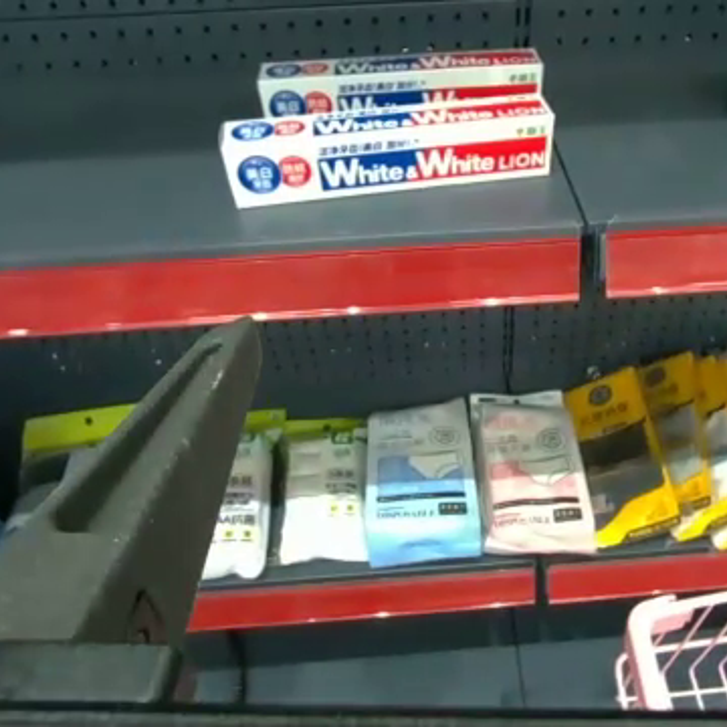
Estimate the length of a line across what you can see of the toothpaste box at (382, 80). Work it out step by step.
Real span ≈ 20.5 cm
Edges: (259, 90), (541, 69)
Span in pixels = √((541 − 259)² + (90 − 69)²) = 283 px
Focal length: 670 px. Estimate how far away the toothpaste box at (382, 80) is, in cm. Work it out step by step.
Depth = focal length × real span / span in pixels = 670 × 20.5 / 283 = 48.5 cm
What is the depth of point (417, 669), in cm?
99.9
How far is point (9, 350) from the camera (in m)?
0.78
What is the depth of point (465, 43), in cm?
61.0
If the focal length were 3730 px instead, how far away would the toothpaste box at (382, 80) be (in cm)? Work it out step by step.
Depth = focal length × real span / span in pixels = 3730 × 20.5 / 283 = 270.2 cm
